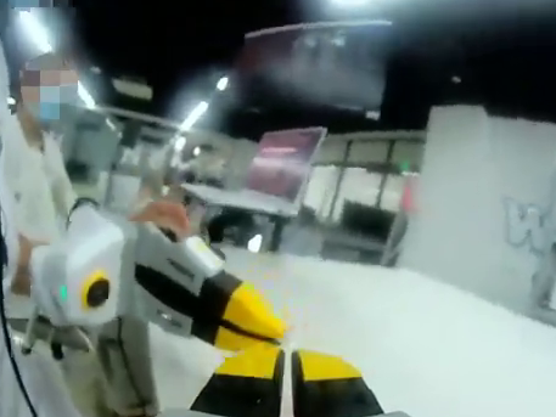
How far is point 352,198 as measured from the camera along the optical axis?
4275 mm

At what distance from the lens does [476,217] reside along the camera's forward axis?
7.082 feet

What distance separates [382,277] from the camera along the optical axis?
0.671 metres

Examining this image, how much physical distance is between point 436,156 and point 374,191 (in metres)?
1.482

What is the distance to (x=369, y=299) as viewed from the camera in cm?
43.8

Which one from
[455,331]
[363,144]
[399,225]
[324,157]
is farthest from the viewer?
[324,157]

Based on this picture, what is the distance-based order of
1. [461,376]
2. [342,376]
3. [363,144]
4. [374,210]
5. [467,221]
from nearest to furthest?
[342,376]
[461,376]
[467,221]
[374,210]
[363,144]

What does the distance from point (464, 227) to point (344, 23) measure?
2488mm

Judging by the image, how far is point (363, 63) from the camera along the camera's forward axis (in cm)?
64.3

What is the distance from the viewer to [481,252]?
2.048m

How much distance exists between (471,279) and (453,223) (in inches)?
25.23

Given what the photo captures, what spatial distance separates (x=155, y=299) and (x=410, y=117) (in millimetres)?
4001

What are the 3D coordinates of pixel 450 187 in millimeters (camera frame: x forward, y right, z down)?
(2410, 1912, -272)

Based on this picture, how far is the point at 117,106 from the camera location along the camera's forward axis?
3.442 meters

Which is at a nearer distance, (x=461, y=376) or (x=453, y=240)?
(x=461, y=376)

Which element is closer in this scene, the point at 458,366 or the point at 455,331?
the point at 458,366

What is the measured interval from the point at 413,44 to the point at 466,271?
2420 millimetres

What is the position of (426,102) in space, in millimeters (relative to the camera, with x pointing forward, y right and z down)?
(2789, 1922, -1435)

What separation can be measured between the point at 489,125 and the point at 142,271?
10.988ft

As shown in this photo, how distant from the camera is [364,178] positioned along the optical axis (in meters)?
4.164

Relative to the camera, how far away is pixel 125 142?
277.0 centimetres

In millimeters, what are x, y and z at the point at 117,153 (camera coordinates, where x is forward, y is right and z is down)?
(3460, -2527, -919)

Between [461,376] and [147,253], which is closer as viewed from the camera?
[147,253]
